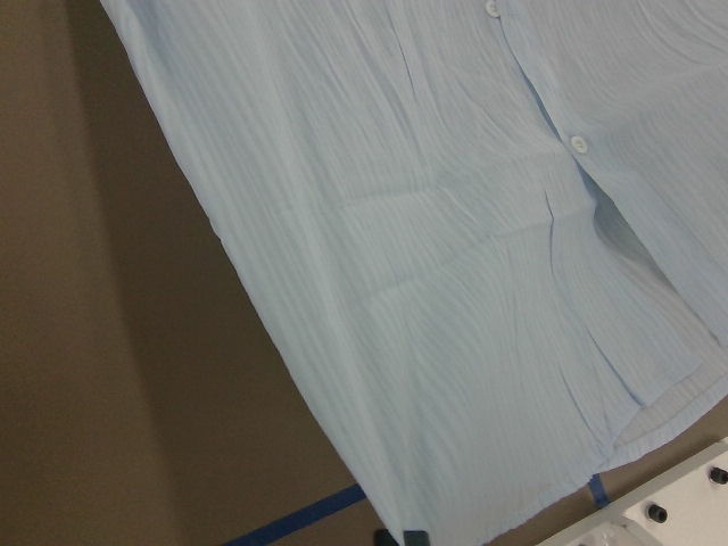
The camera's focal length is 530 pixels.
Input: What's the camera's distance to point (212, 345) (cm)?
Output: Somewhere near 28.6 centimetres.
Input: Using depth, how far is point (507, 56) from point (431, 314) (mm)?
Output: ~181 millimetres
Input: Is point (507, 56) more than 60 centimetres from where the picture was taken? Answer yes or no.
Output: No
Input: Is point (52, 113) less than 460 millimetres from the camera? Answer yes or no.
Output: Yes
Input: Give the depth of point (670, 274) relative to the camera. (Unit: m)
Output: It's 0.341 metres away.
